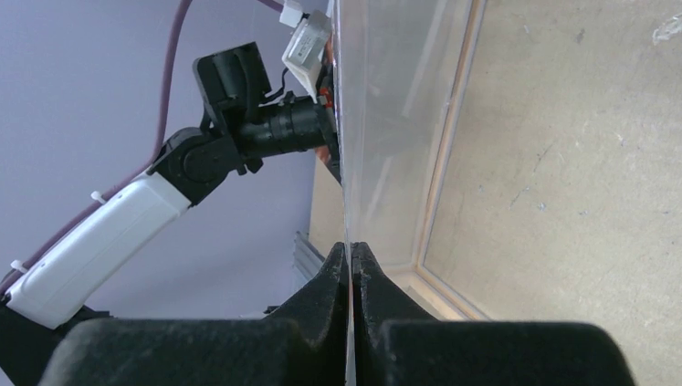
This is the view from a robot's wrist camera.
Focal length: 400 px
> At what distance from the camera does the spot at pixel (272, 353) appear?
3.2 cm.
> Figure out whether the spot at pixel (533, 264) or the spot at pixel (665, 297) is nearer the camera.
The spot at pixel (665, 297).
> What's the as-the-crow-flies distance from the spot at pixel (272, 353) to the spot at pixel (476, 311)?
41.1 cm.
